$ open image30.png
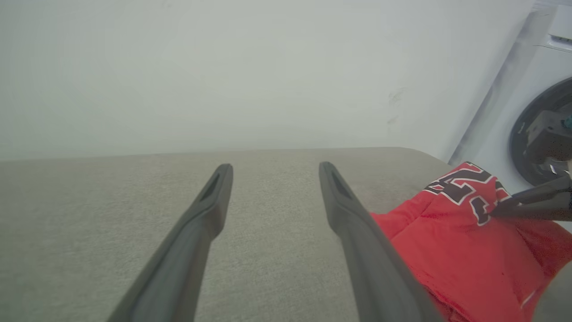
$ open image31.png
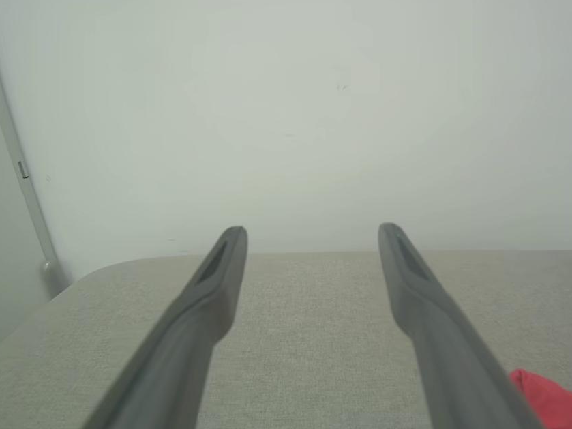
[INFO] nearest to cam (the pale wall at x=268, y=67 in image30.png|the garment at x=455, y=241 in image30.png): The garment
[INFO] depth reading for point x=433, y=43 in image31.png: 58.1 cm
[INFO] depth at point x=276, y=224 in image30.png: 27.3 cm
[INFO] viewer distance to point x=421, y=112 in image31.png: 62.6 cm
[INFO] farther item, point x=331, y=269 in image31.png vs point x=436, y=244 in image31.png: Point x=436, y=244 in image31.png
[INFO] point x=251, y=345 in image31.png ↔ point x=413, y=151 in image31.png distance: 50.0 cm
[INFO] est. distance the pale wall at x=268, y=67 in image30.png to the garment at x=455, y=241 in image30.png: 53.1 cm
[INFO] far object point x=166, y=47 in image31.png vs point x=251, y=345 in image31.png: Point x=166, y=47 in image31.png
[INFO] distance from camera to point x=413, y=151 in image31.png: 65.4 cm
